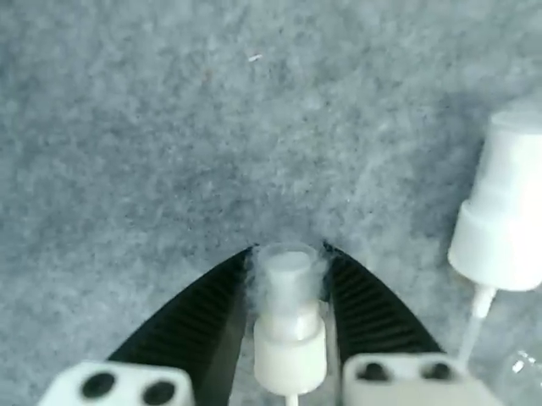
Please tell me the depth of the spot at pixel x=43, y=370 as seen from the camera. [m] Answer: ~0.13m.
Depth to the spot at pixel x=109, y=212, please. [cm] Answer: ~11cm.
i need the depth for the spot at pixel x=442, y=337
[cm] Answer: ~12cm.
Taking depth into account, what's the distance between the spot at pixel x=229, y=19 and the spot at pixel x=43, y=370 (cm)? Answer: ~13cm.
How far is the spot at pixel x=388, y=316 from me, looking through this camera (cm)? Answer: ~10cm.
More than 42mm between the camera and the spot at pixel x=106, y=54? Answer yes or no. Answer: Yes.
